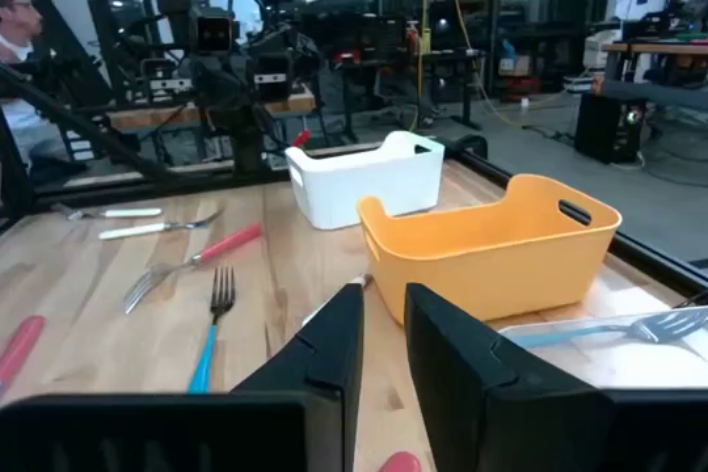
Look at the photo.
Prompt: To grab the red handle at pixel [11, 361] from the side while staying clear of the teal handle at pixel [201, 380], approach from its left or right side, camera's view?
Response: Left.

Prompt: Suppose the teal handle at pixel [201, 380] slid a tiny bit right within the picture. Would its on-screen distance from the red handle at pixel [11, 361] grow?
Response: Yes.

